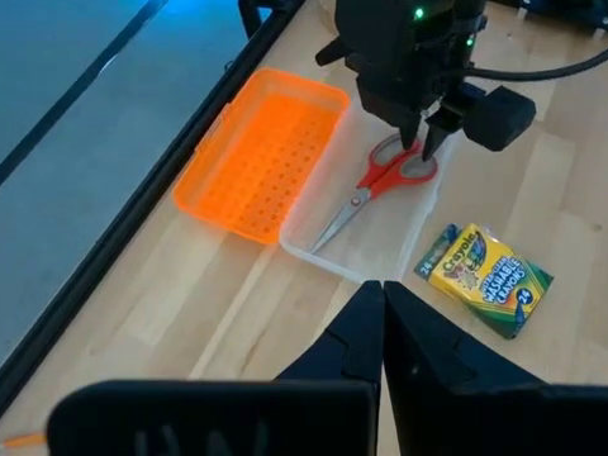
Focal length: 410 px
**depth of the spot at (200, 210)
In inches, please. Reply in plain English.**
Roughly 19.3 in from the viewpoint.

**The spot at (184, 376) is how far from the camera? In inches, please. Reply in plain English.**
I'd say 16.4 in.

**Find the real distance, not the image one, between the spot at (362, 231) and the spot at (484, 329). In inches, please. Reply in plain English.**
Close to 6.4 in.

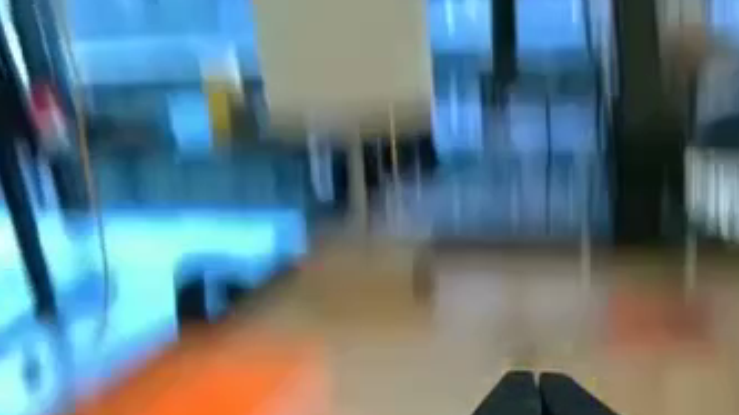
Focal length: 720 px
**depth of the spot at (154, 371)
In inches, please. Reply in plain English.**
Roughly 21.4 in from the viewpoint.

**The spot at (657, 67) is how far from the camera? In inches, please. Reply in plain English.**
I'd say 27.6 in.

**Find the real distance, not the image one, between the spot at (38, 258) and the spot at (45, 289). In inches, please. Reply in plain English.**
Close to 6.7 in.

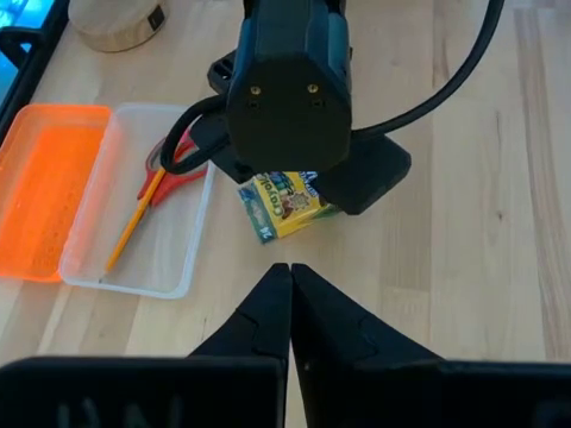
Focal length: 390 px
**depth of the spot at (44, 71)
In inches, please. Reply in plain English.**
Roughly 20.6 in from the viewpoint.

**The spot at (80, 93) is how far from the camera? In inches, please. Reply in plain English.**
I'd say 19.8 in.

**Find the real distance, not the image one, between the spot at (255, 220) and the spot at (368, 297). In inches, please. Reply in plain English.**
Close to 5.2 in.

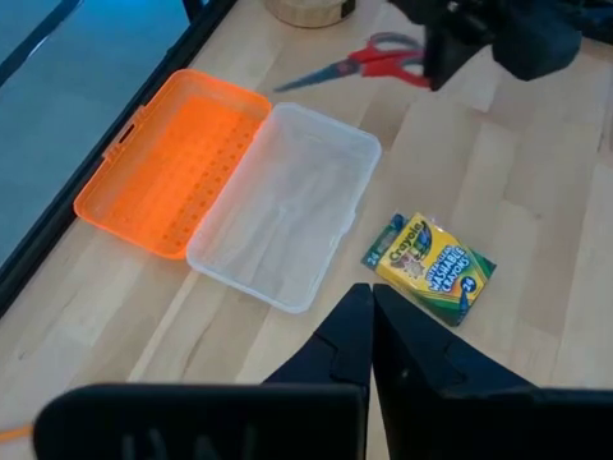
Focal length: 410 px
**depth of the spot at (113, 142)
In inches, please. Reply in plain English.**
Roughly 18.7 in from the viewpoint.

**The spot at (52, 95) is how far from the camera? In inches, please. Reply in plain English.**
I'd say 65.1 in.

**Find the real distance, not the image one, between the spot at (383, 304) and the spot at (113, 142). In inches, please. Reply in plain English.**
Close to 18.3 in.

